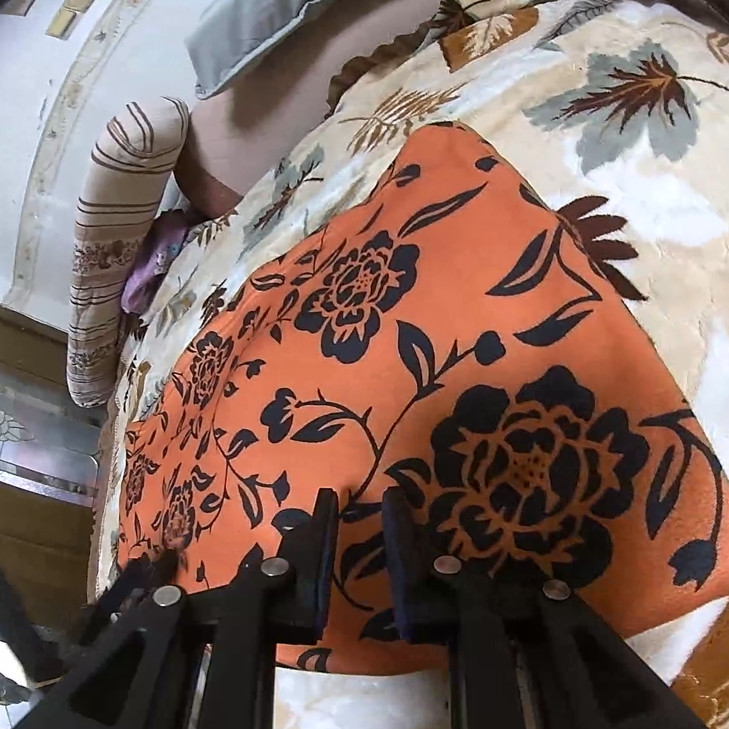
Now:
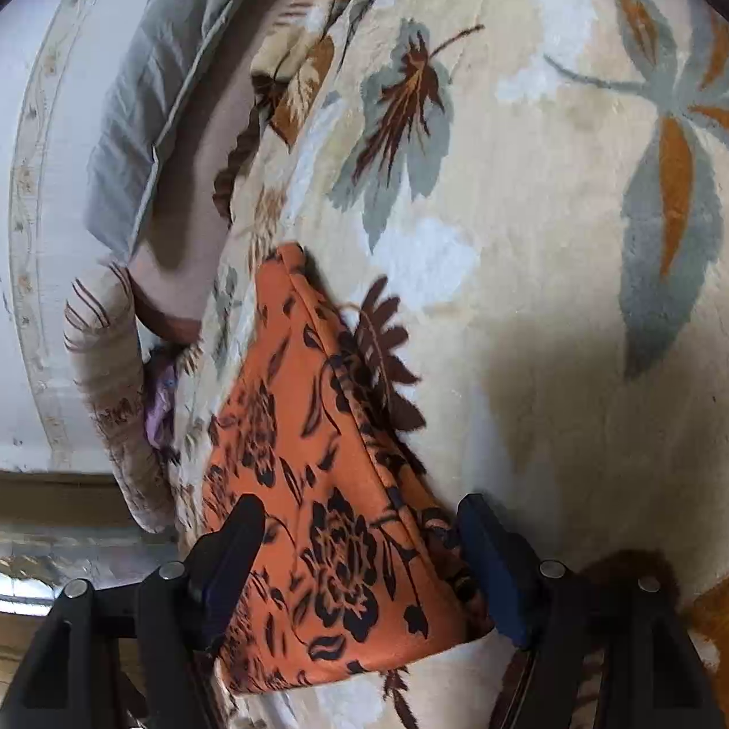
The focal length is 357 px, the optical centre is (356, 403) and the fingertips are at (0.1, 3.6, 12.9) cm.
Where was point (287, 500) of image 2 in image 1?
[389, 382]
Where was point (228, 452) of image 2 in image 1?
[258, 316]
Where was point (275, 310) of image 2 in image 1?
[450, 166]
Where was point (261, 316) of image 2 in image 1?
[393, 177]
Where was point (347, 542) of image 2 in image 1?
[556, 452]
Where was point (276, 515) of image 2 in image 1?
[346, 404]
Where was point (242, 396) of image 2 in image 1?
[311, 256]
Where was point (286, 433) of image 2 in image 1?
[436, 290]
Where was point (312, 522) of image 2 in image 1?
[451, 419]
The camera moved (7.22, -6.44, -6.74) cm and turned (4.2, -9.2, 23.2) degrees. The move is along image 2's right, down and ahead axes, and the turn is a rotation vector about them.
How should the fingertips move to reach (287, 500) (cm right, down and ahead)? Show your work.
Same point in image 1: (389, 382)
Lens distortion: small
Without the rotation = (389, 382) rotated by (-4.2, 9.2, -23.2) degrees = (440, 384)
Parallax in x = 440 − 287 = 153 px
Pixels from centre = 440 − 356 = 84 px
Depth = (focal length × move right − pixels from centre × move ahead) ÷ parallax = (357 × 7.22 − 84 × (-6.74)) ÷ 153 = (2577.54 − (-566.16)) ÷ 153 = 3143.7 ÷ 153 = 20.5 cm
Right of the camera ≈ -4.1 cm
Down from the camera ≈ 5.8 cm
Offset = (right, down, depth) − fingertips = (-4.1, 5.8, 20.5) − (0.1, 3.6, 12.9) = (-4.2, 2.2, 7.6) cm
Between the fingers? no
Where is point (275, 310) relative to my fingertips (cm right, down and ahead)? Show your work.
Same point in image 1: (450, 166)
Lens distortion: too large to triangulate
Depth ≈ 21.8 cm
Right of the camera ≈ -5.2 cm
Down from the camera ≈ -6.0 cm
Offset = (right, down, depth) − fingertips = (-5.2, -6.0, 21.8) − (0.1, 3.6, 12.9) = (-5.3, -9.6, 8.9) cm
Between the fingers? no
